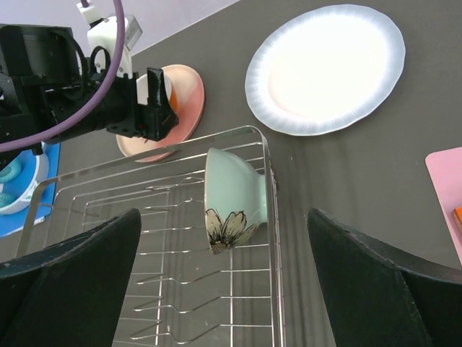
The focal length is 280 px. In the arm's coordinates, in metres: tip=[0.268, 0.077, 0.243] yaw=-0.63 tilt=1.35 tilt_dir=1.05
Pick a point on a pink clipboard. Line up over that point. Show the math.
Pink clipboard: at (445, 163)
Spot straight below the gripper: (315, 268)
Offset right in the picture ≈ 0.156 m
Offset up in the picture ≈ 0.100 m
Picture right, in the arm's axes = (cos(yaw), sin(yaw)) = (cos(-0.63), sin(-0.63)) = (0.808, -0.589)
Picture up, in the arm's axes = (-sin(yaw), cos(yaw)) = (0.589, 0.808)
Move = offset right × picture right + offset up × picture up = 0.156 × (0.808, -0.589) + 0.100 × (0.589, 0.808) = (0.185, -0.011) m
New position = tip + move = (0.268, 0.077) + (0.185, -0.011) = (0.453, 0.066) m
Distance to move = √(0.185² + (-0.011)²) = 0.185 m
Lined up before moving (within 0.02 m)? 0.185 ≥ 0.02, so no
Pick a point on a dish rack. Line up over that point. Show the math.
Dish rack: at (191, 296)
Spot straight below the gripper: (315, 268)
Offset right in the picture ≈ -0.174 m
Offset up in the picture ≈ -0.026 m
Picture right, in the arm's axes = (cos(yaw), sin(yaw)) = (cos(-0.63), sin(-0.63)) = (0.808, -0.589)
Picture up, in the arm's axes = (-sin(yaw), cos(yaw)) = (0.589, 0.808)
Move = offset right × picture right + offset up × picture up = -0.174 × (0.808, -0.589) + (-0.026) × (0.589, 0.808) = (-0.156, 0.081) m
New position = tip + move = (0.268, 0.077) + (-0.156, 0.081) = (0.112, 0.158) m
Distance to move = √((-0.156)² + 0.081²) = 0.176 m
Lined up before moving (within 0.02 m)? 0.176 ≥ 0.02, so no
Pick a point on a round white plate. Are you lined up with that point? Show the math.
Round white plate: at (325, 70)
Spot straight below the gripper: (315, 268)
Offset right in the picture ≈ 0.055 m
Offset up in the picture ≈ 0.261 m
Picture right, in the arm's axes = (cos(yaw), sin(yaw)) = (cos(-0.63), sin(-0.63)) = (0.808, -0.589)
Picture up, in the arm's axes = (-sin(yaw), cos(yaw)) = (0.589, 0.808)
Move = offset right × picture right + offset up × picture up = 0.055 × (0.808, -0.589) + 0.261 × (0.589, 0.808) = (0.198, 0.178) m
New position = tip + move = (0.268, 0.077) + (0.198, 0.178) = (0.466, 0.255) m
Distance to move = √(0.198² + 0.178²) = 0.266 m
Lined up (within 0.02 m)? 0.266 ≥ 0.02, so no
